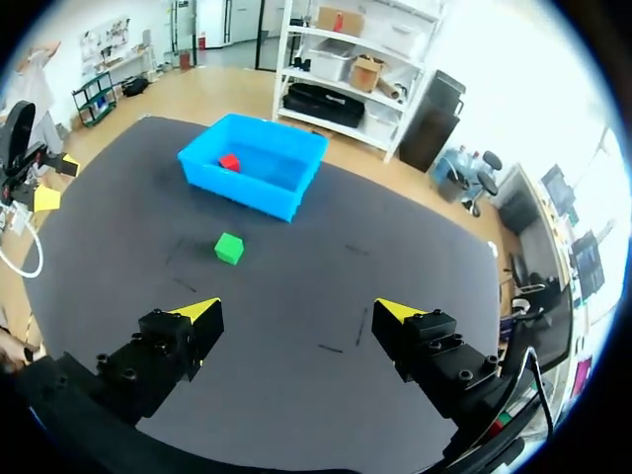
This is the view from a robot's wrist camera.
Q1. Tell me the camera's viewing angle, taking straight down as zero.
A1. About 33°.

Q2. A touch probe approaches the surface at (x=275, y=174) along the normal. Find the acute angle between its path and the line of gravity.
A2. About 1°.

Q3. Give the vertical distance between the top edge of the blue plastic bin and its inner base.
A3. About 6.9 cm.

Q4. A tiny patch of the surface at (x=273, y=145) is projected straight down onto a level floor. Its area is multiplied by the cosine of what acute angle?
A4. About 83°.

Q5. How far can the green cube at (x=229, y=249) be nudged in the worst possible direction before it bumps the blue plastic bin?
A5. About 6.5 cm.

